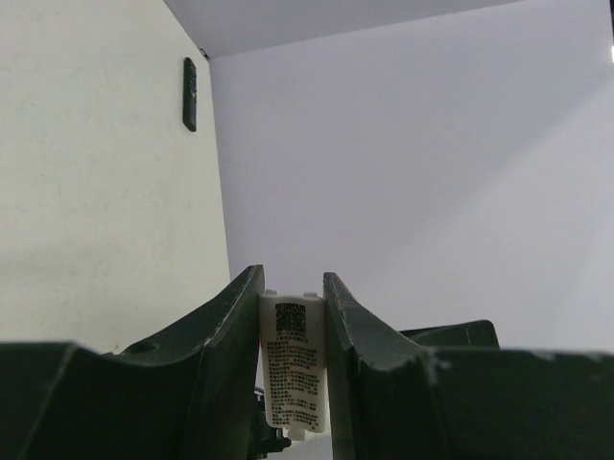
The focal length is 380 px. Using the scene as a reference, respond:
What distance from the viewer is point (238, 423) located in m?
0.094

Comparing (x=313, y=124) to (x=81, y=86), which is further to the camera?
(x=313, y=124)

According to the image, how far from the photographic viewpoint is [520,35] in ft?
2.783

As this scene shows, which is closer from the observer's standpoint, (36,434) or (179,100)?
(36,434)

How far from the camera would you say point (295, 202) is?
0.876 m

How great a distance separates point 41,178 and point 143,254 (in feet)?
0.589

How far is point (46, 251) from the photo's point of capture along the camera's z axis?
0.352 metres

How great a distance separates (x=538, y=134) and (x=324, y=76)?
1.641 ft

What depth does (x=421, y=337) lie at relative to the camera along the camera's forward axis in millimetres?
218

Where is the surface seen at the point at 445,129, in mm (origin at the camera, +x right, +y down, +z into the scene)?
(318, -237, 851)

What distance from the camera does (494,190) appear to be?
82.4 centimetres

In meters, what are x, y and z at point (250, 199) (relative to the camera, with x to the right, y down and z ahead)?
(-0.127, -0.081, 0.890)

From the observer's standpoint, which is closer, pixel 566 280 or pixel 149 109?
pixel 149 109

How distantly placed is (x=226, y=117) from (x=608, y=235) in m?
0.891

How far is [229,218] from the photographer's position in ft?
2.926

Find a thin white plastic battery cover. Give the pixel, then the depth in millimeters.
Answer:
(293, 369), 134 millimeters

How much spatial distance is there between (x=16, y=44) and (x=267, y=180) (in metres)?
0.572

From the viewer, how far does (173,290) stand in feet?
1.919
